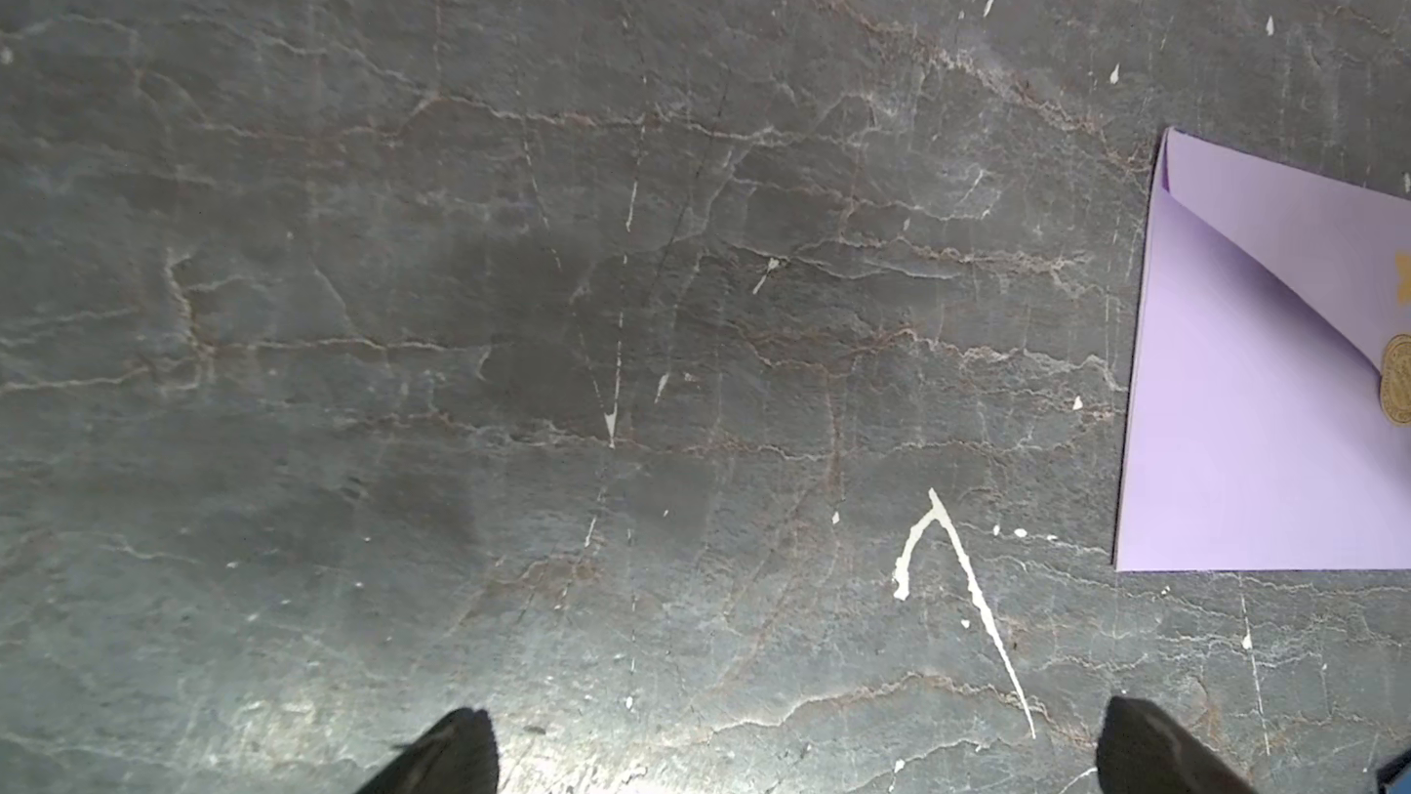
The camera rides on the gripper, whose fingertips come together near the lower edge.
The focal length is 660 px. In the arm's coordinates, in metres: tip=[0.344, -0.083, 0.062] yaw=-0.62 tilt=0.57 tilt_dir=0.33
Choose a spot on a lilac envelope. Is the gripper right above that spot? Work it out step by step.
Lilac envelope: pixel (1273, 475)
Spot straight below the gripper: (722, 625)
Gap right in the image ≈ 0.165 m
Gap up in the image ≈ 0.021 m
Image right, in the arm's axes = (cos(yaw), sin(yaw)) = (cos(-0.62), sin(-0.62)) = (0.814, -0.581)
Image up, in the arm's axes = (-sin(yaw), cos(yaw)) = (0.581, 0.814)
Move = gap right × image right + gap up × image up = 0.165 × (0.814, -0.581) + 0.021 × (0.581, 0.814) = (0.147, -0.079) m
New position = tip + move = (0.344, -0.083) + (0.147, -0.079) = (0.491, -0.162) m
Distance to move = √(0.147² + (-0.079)²) = 0.167 m
Lined up (within 0.02 m)? 0.167 ≥ 0.02, so no
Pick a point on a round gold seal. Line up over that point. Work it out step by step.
Round gold seal: pixel (1403, 361)
Spot straight below the gripper: (722, 625)
Gap right in the image ≈ 0.222 m
Gap up in the image ≈ 0.052 m
Image right, in the arm's axes = (cos(yaw), sin(yaw)) = (cos(-0.62), sin(-0.62)) = (0.814, -0.581)
Image up, in the arm's axes = (-sin(yaw), cos(yaw)) = (0.581, 0.814)
Move = gap right × image right + gap up × image up = 0.222 × (0.814, -0.581) + 0.052 × (0.581, 0.814) = (0.211, -0.087) m
New position = tip + move = (0.344, -0.083) + (0.211, -0.087) = (0.555, -0.170) m
Distance to move = √(0.211² + (-0.087)²) = 0.228 m
Lined up to begin with (within 0.02 m)? 0.228 ≥ 0.02, so no
